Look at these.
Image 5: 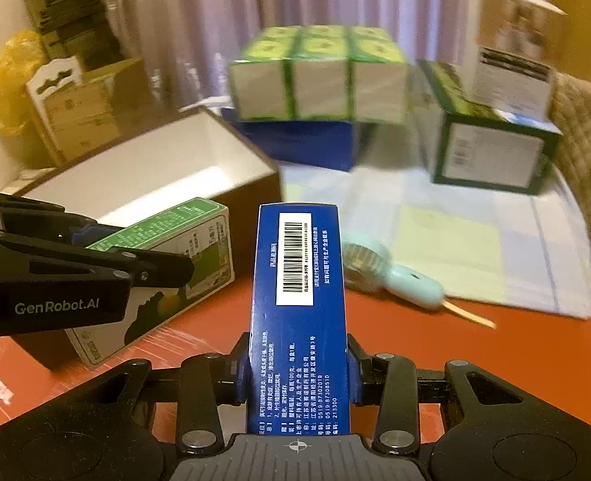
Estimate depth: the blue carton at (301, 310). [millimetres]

125 mm

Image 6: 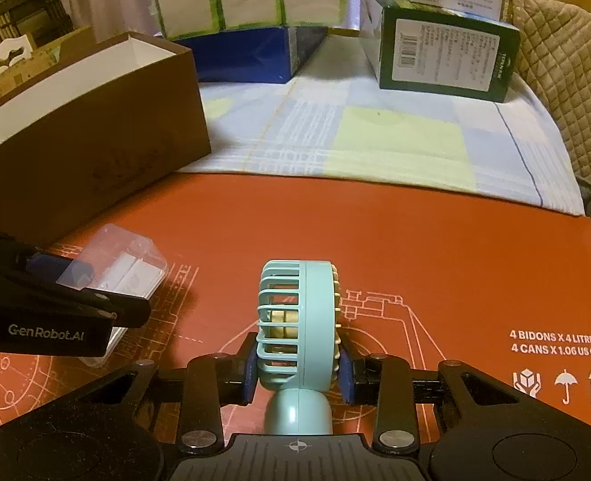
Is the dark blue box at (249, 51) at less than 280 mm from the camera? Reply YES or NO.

NO

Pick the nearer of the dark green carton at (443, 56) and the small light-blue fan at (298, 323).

the small light-blue fan

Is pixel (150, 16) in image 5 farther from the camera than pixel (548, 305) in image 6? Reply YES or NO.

YES

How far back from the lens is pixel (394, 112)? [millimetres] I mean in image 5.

441 mm

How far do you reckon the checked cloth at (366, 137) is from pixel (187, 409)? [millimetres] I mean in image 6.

332 mm

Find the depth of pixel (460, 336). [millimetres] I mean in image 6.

197 mm

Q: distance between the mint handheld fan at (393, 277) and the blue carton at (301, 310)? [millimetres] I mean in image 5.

233 mm

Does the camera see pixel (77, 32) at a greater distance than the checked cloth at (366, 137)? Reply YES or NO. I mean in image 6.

YES

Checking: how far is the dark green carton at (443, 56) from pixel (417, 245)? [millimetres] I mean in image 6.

305 mm

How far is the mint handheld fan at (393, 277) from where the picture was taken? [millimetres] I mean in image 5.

336 mm

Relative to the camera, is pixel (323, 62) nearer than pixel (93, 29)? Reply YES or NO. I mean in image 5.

YES

